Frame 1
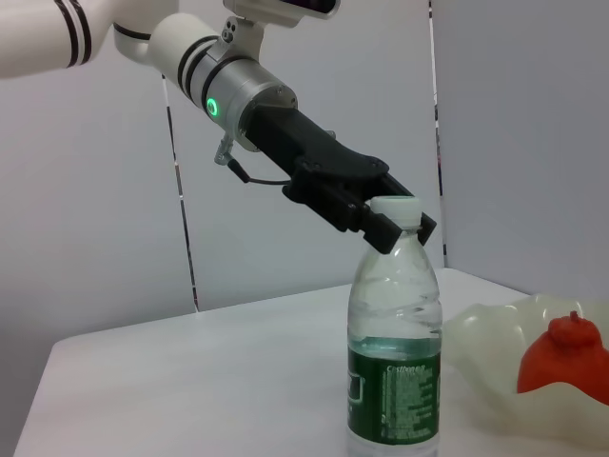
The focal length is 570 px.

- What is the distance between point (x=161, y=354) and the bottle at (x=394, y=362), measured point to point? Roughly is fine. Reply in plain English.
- Around 386 mm, point to point.
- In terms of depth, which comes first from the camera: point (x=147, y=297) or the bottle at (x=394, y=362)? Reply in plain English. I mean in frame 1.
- The bottle at (x=394, y=362) is closest.
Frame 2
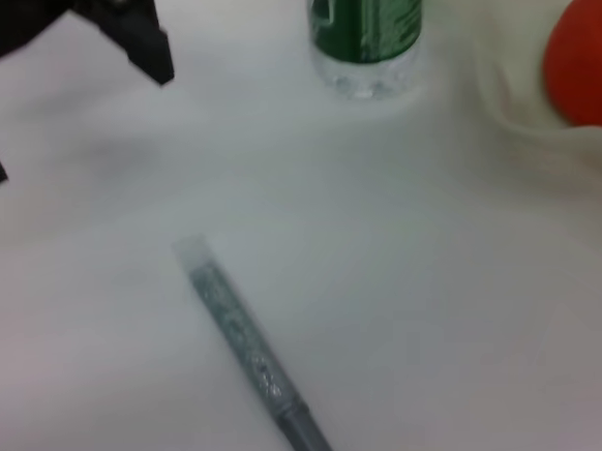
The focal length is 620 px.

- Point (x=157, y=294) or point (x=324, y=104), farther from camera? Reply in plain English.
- The farther one is point (x=324, y=104).
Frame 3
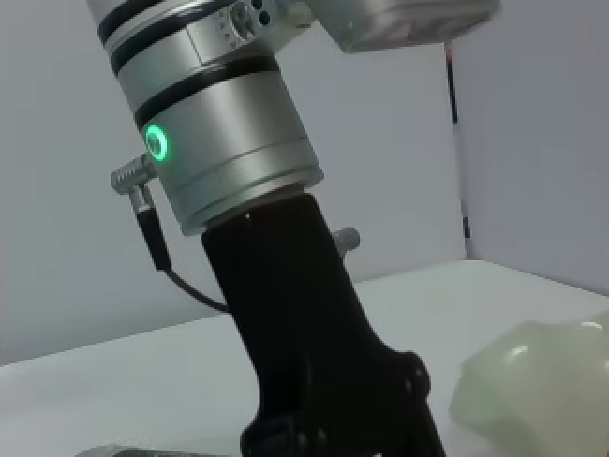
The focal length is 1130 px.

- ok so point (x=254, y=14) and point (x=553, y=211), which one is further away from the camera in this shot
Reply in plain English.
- Farther: point (x=553, y=211)
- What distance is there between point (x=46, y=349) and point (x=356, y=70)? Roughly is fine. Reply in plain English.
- Approximately 333 mm.
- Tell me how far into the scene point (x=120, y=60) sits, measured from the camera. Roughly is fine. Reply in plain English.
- 387 mm.
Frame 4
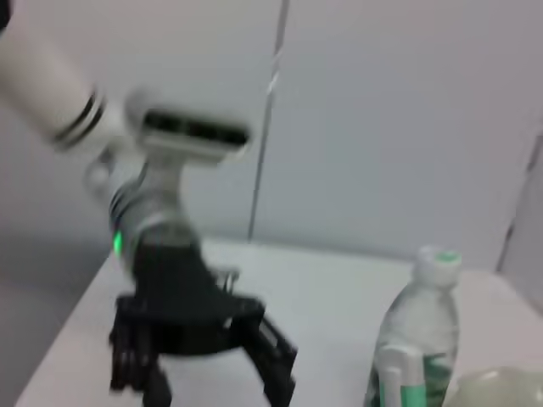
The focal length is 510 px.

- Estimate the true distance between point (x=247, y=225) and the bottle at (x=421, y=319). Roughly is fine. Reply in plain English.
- Straight line: 476 mm.
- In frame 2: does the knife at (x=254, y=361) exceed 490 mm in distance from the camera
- No.
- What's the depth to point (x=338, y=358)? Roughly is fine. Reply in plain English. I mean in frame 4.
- It's about 548 mm away.
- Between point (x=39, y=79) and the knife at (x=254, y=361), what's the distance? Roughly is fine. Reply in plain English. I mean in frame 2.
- About 228 mm.
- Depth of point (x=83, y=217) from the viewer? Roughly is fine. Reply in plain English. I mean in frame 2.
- 314 mm, roughly.
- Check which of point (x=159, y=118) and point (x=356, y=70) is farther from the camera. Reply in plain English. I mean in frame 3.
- Point (x=356, y=70) is further away.
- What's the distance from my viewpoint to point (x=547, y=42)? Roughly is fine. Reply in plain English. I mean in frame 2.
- Approximately 326 mm.
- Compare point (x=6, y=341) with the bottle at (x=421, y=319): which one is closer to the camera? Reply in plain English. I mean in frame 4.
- The bottle at (x=421, y=319) is closest.
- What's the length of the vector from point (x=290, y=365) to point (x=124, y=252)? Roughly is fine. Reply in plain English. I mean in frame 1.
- My estimate is 344 mm.
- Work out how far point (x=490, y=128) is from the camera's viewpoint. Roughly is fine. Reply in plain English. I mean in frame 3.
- Point (x=490, y=128) sits about 911 mm away.
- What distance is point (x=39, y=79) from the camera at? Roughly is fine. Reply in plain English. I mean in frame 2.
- Maybe 372 mm.
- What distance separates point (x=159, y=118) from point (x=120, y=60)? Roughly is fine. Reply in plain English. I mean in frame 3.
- Straight line: 26 mm.
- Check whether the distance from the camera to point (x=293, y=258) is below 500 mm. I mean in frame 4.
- No.
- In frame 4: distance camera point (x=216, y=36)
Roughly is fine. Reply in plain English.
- Somewhere near 728 mm.
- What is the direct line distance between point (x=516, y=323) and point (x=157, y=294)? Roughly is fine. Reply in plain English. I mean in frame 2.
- Just about 158 mm.
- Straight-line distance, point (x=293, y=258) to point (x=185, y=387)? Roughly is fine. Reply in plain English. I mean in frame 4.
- Approximately 325 mm.
